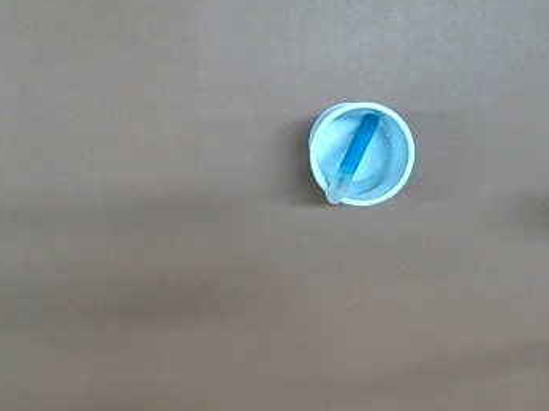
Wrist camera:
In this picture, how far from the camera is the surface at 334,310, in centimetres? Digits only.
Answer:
64.9
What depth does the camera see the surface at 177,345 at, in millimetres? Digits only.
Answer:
657
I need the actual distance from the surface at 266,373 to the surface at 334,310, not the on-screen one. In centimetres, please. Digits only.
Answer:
10.3
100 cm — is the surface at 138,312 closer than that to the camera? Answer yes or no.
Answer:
Yes
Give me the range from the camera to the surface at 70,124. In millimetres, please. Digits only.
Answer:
619
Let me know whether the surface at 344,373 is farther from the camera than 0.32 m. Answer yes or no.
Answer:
Yes
